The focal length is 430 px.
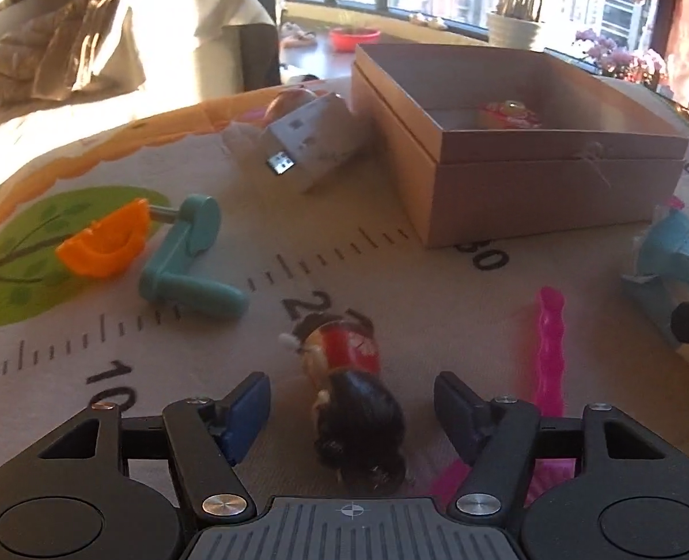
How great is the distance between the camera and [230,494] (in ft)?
0.209

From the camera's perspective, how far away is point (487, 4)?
2.228 m

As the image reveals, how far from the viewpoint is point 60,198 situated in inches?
11.20

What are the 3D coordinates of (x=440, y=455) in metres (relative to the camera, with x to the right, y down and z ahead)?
(0.035, 0.065, 0.148)

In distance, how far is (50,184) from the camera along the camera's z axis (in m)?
0.302

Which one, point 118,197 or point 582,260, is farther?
point 118,197

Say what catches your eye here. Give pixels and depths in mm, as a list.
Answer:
- open cardboard box [516,171]: 206 mm
- orange cup [108,245]: 209 mm
- sofa [188,53]: 757 mm
- small doll keychain [352,385]: 135 mm
- pink scoop [549,345]: 178 mm
- white USB charger [315,142]: 273 mm

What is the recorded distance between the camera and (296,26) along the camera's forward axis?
300.5 cm

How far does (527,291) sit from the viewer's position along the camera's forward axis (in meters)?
0.210

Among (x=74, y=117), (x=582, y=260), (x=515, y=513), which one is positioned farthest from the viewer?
(x=74, y=117)

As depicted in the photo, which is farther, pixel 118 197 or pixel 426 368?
pixel 118 197

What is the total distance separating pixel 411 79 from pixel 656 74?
1.678 meters

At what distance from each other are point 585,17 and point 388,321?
7.531ft

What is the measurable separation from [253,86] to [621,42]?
1822 mm

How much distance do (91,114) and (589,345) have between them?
2.874 ft

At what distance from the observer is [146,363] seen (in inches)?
7.03

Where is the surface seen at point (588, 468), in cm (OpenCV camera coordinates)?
(4.4, 3.4, 6.3)

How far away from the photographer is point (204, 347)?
0.186 metres
